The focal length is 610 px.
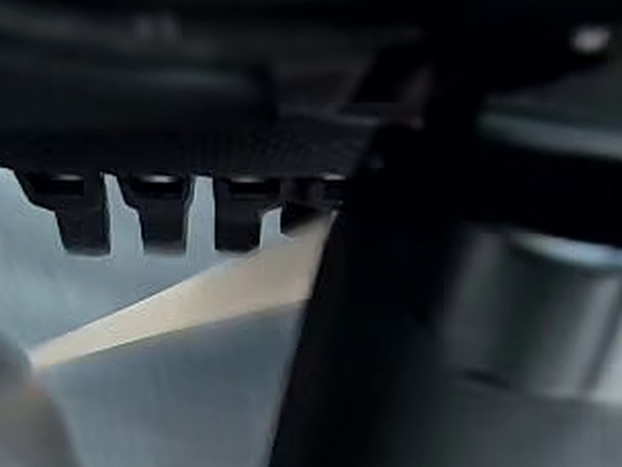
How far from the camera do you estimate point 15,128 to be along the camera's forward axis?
0.067 meters

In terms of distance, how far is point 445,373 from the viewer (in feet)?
0.160

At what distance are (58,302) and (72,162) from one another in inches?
23.15

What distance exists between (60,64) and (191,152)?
0.020 m

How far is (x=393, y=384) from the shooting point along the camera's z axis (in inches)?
2.01

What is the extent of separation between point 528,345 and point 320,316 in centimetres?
1.9

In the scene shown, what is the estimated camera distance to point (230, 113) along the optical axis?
0.062 metres

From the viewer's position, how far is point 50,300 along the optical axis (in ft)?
1.991

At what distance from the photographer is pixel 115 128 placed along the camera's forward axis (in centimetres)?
6.6

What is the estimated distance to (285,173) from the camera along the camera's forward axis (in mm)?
78

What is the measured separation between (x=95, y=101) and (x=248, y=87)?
1.6cm

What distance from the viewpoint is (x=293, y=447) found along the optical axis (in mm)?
60

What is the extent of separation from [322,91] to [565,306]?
1.04 inches

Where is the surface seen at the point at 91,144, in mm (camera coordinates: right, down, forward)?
(-25, -10, 71)

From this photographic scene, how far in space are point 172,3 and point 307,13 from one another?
1.0 centimetres

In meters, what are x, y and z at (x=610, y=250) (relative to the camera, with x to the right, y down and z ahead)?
(0.020, 0.002, 0.046)

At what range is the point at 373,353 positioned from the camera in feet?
0.172

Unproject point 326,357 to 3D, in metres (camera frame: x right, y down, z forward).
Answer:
(0.002, 0.011, 0.057)
